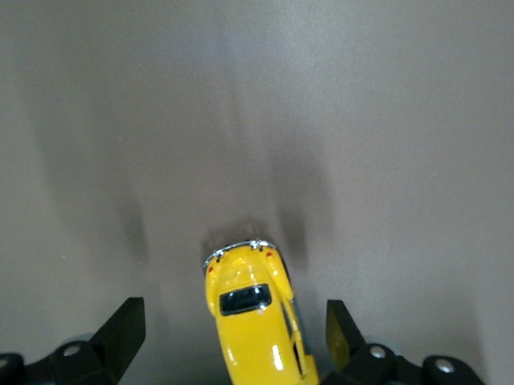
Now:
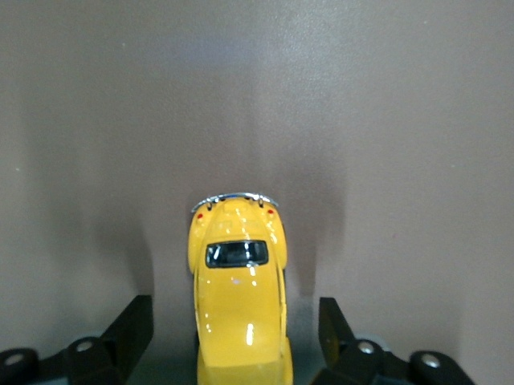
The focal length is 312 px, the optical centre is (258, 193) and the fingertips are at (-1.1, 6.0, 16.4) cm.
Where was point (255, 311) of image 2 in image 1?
[268, 346]
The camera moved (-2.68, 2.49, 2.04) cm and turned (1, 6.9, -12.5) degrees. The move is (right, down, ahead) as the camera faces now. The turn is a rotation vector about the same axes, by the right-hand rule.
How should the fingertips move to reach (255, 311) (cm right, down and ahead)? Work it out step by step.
Same point in image 1: (268, 346)
Lens distortion: small
Corrected for the turn = (268, 346) rotated by (-1, -6.9, 12.5) degrees = (196, 349)
Disparity in x = 196 − 255 = -59 px
Pixels from centre = 196 − 258 = -62 px
Depth = (focal length × move right − pixels from centre × move ahead) ÷ disparity = (312 × (-2.68) − (-62) × 2.04) ÷ (-59) = (-836.16 − (-126.48)) ÷ (-59) = -709.68 ÷ (-59) = 12.0 cm
Right of the camera = (x − centre x) × depth ÷ focal length = (255 − 258) × 12.0 ÷ 312 = -0.1 cm
Down from the camera = (y − centre y) × depth ÷ focal length = (311 − 193) × 12.0 ÷ 312 = 4.5 cm
Offset = (right, down, depth) − fingertips = (-0.1, 4.5, 12.0) − (-1.1, 6.0, 16.4) = (1.0, -1.5, -4.4) cm
Would closing now pinch that exact spot? no
